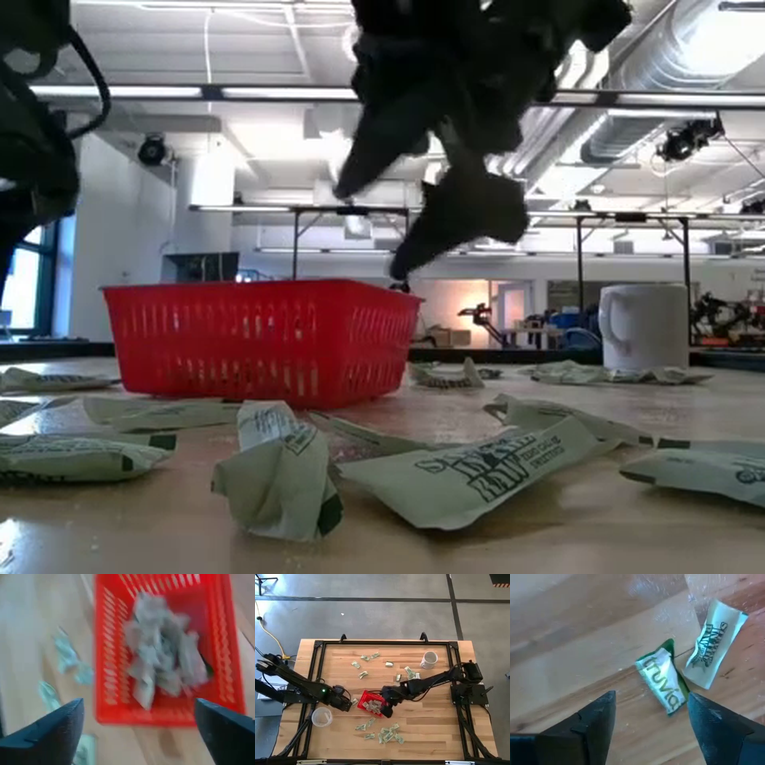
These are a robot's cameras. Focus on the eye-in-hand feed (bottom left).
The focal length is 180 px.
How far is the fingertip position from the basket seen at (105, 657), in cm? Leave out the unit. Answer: 8.1
